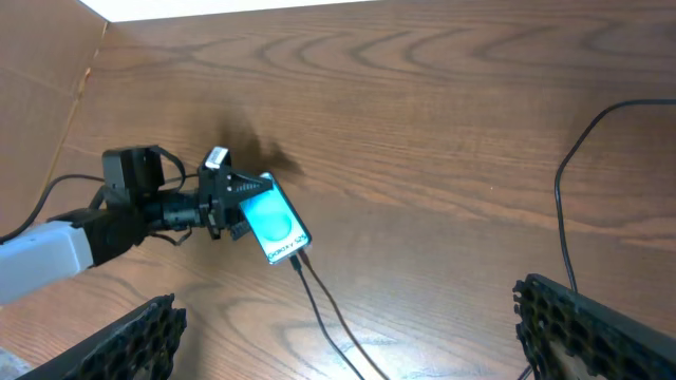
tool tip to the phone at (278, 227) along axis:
35.2 centimeters
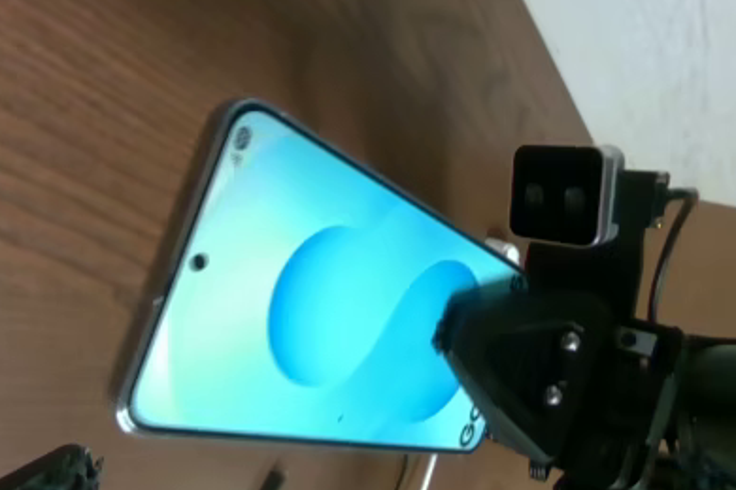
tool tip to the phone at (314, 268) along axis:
5.4 centimeters
